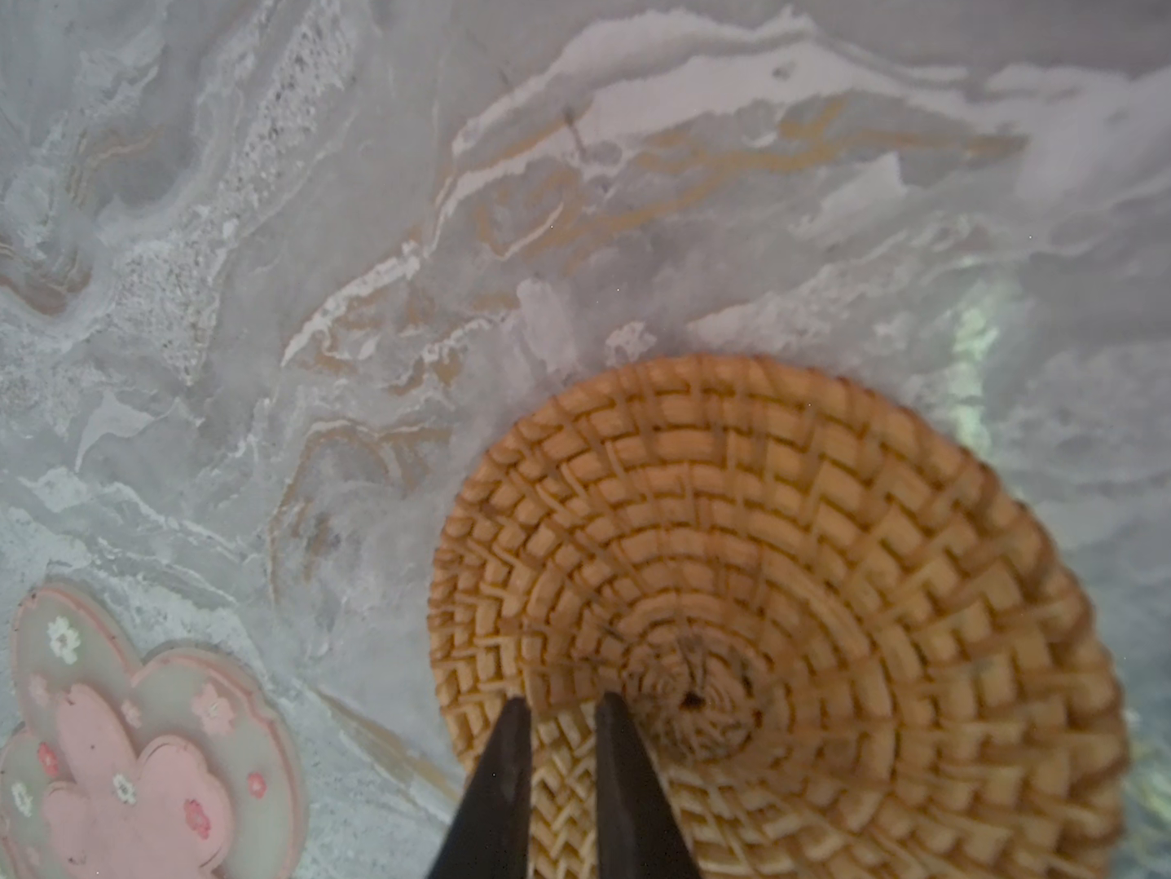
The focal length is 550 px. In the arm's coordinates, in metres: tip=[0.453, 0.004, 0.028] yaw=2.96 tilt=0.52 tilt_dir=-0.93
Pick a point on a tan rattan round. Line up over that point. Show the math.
Tan rattan round: pixel (727, 542)
Spot straight below the gripper: (564, 709)
Offset right in the image ≈ 0.027 m
Offset up in the image ≈ 0.033 m
Image right, in the arm's axes = (cos(yaw), sin(yaw)) = (cos(2.96), sin(2.96)) = (-0.984, 0.181)
Image up, in the arm's axes = (-sin(yaw), cos(yaw)) = (-0.181, -0.984)
Move = offset right × image right + offset up × image up = 0.027 × (-0.984, 0.181) + 0.033 × (-0.181, -0.984) = (-0.033, -0.028) m
Goal = tip + move = (0.453, 0.004) + (-0.033, -0.028) = (0.420, -0.024) m
Distance to move = √((-0.033)² + (-0.028)²) = 0.043 m
Lined up to begin with (within 0.02 m)? 0.043 ≥ 0.02, so no
